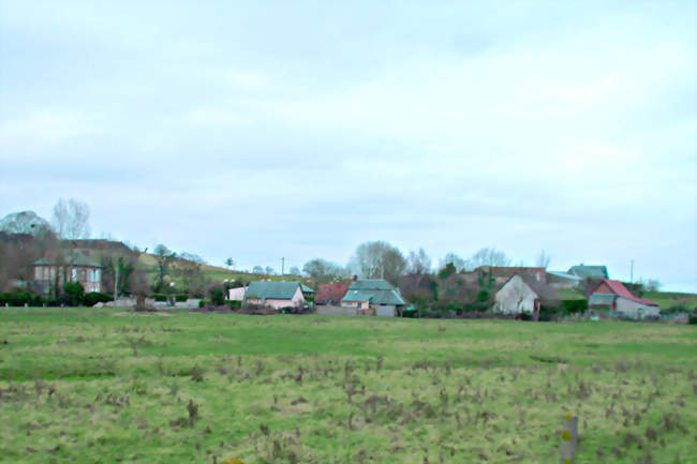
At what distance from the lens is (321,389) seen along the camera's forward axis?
14414mm

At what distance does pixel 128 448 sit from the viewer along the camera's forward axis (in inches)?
392

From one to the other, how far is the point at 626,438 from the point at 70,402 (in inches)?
428

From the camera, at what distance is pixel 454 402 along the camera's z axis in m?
13.1

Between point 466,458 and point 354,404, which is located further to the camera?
point 354,404

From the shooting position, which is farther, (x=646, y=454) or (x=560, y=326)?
(x=560, y=326)

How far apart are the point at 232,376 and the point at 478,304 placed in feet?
189

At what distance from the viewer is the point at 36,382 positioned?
46.3 ft

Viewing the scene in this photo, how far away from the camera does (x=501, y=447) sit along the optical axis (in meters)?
10.1

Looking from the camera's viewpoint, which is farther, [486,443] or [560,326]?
[560,326]

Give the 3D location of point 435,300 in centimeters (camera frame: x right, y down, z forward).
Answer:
(1116, 877, 7550)

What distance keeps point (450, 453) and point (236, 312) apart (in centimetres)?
5481

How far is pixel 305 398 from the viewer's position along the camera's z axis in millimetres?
13320

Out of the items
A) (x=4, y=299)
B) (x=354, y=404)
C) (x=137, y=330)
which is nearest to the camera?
(x=354, y=404)

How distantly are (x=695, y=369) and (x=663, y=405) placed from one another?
352 inches

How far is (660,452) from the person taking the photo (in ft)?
32.1

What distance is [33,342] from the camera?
23.2 m

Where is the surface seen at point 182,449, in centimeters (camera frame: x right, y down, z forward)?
(-279, 366, 995)

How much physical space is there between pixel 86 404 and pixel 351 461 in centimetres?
612

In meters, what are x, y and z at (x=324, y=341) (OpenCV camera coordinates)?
(-1.15, 5.20, 28.09)

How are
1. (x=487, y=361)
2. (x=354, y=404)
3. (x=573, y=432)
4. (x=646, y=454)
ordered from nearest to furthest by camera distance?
1. (x=573, y=432)
2. (x=646, y=454)
3. (x=354, y=404)
4. (x=487, y=361)

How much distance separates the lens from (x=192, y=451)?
32.4 feet

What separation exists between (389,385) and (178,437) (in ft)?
20.3
